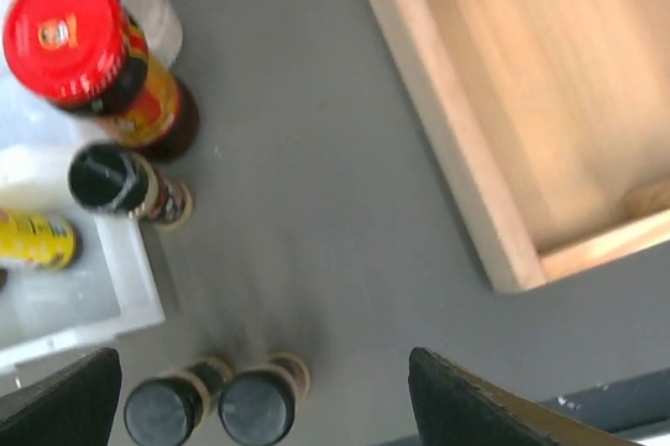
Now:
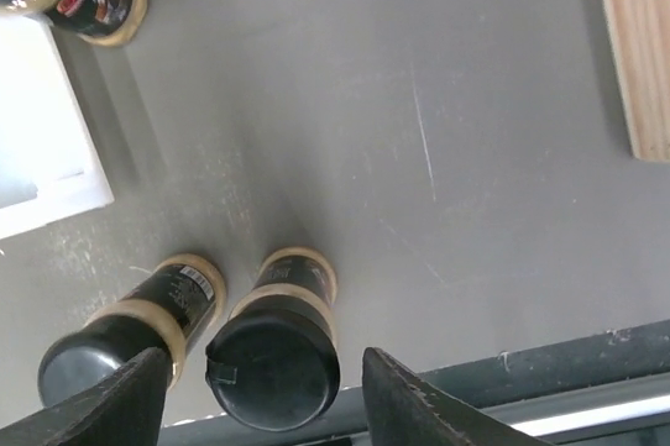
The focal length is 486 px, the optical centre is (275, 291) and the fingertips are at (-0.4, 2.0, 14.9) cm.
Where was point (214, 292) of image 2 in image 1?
[227, 378]
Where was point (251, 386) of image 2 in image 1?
[243, 413]
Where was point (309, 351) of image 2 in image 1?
[277, 394]
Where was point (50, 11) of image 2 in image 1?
[143, 217]
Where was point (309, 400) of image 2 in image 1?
[277, 419]
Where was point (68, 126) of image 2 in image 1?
[143, 275]
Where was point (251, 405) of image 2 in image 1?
[245, 429]
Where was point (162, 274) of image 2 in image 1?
[194, 365]
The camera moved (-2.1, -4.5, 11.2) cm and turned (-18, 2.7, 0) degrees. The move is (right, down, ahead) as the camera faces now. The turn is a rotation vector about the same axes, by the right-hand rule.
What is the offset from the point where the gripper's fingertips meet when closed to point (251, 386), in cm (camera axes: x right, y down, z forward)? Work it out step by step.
Match in image 1: (243, 413)
Lens distortion: small
With the camera's turn undone = (243, 413) rotated by (18, -2.7, 0) degrees = (221, 258)
Disparity in y = 258 − 386 = -128 px
Pixels from centre = 258 − 291 = -33 px
Depth = (focal length × move down − pixels from centre × move ahead) ÷ disparity = (486 × (-4.5) − (-33) × 11.2) ÷ (-128) = (-2187 − (-369.6)) ÷ (-128) = -1817.4 ÷ (-128) = 14.2 cm
Right of the camera = (x − centre x) × depth ÷ focal length = (251 − 275) × 14.2 ÷ 486 = -0.7 cm
Down from the camera = (y − centre y) × depth ÷ focal length = (386 − 291) × 14.2 ÷ 486 = 2.8 cm
From the fingertips = (right, down, depth) − fingertips = (-0.7, 2.8, 14.2) − (-0.4, 2.0, 14.9) = (-0.3, 0.8, -0.7) cm
Is that point where the fingertips would close? yes
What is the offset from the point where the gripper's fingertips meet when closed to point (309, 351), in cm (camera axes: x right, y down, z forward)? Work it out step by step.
Match in image 1: (277, 394)
Lens distortion: small
With the camera's turn undone = (277, 394) rotated by (18, -2.7, 0) degrees = (254, 240)
Disparity in y = 240 − 351 = -111 px
Pixels from centre = 240 − 291 = -51 px
Depth = (focal length × move down − pixels from centre × move ahead) ÷ disparity = (486 × (-4.5) − (-51) × 11.2) ÷ (-111) = (-2187 − (-571.2)) ÷ (-111) = -1615.8 ÷ (-111) = 14.6 cm
Right of the camera = (x − centre x) × depth ÷ focal length = (309 − 275) × 14.6 ÷ 486 = 1.0 cm
Down from the camera = (y − centre y) × depth ÷ focal length = (351 − 291) × 14.6 ÷ 486 = 1.8 cm
From the fingertips = (right, down, depth) − fingertips = (1.0, 1.8, 14.6) − (-0.4, 2.0, 14.9) = (1.4, -0.2, -0.3) cm
Is that point where the fingertips would close? yes
